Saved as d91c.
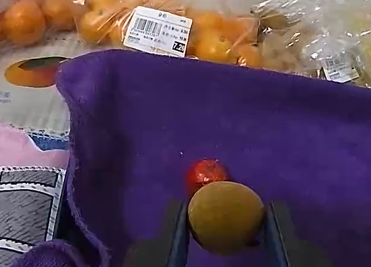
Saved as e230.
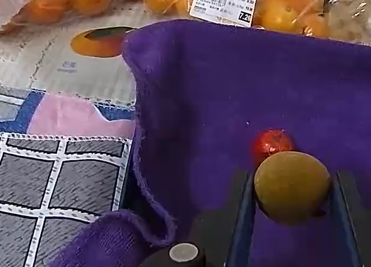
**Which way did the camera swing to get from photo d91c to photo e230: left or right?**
left

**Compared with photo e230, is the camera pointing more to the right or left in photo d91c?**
right

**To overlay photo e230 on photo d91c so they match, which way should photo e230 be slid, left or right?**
left

